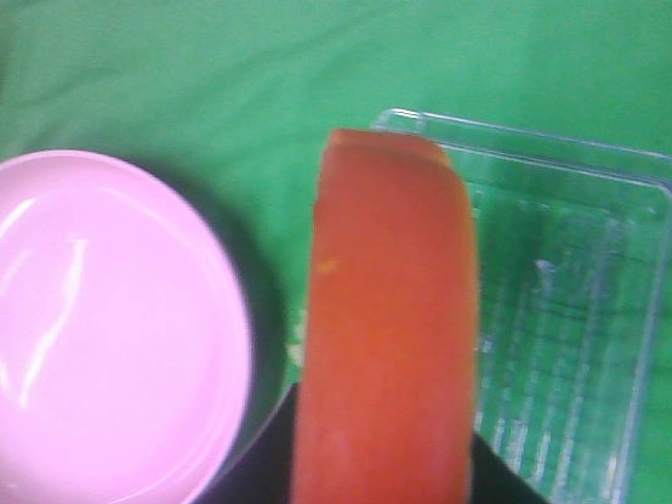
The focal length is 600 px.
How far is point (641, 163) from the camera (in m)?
0.29
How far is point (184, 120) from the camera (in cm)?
33.6
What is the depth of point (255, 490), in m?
0.08
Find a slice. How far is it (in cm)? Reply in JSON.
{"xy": [386, 395], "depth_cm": 6.5}
